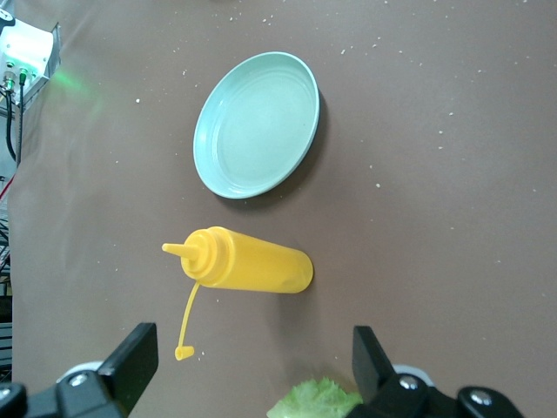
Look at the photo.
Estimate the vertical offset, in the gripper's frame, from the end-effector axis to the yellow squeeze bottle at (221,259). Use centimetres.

1.4cm up

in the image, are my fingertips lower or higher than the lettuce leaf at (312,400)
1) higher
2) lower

1

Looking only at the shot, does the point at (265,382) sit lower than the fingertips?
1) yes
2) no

1

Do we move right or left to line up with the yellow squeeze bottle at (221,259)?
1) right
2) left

2

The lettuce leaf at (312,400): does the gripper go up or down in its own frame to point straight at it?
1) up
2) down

2

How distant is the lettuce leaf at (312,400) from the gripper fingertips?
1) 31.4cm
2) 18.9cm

2

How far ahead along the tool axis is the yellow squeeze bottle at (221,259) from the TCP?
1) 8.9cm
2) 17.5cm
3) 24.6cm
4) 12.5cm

1

